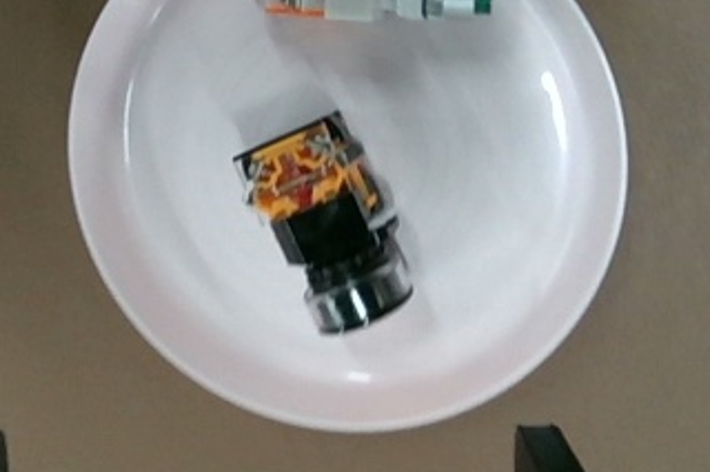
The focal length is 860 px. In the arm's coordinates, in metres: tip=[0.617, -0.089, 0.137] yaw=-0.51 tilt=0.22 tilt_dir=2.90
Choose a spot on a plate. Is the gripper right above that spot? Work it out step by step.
Plate: at (487, 116)
Spot straight below the gripper: (355, 258)
Offset right in the image ≈ 0.041 m
Offset up in the image ≈ 0.042 m
Image right, in the arm's axes = (cos(yaw), sin(yaw)) = (cos(-0.51), sin(-0.51)) = (0.873, -0.488)
Image up, in the arm's axes = (-sin(yaw), cos(yaw)) = (0.488, 0.873)
Move = offset right × image right + offset up × image up = 0.041 × (0.873, -0.488) + 0.042 × (0.488, 0.873) = (0.056, 0.017) m
Goal = tip + move = (0.617, -0.089) + (0.056, 0.017) = (0.673, -0.072) m
Length of the move = √(0.056² + 0.017²) = 0.059 m
Lined up (within 0.02 m)? 0.059 ≥ 0.02, so no
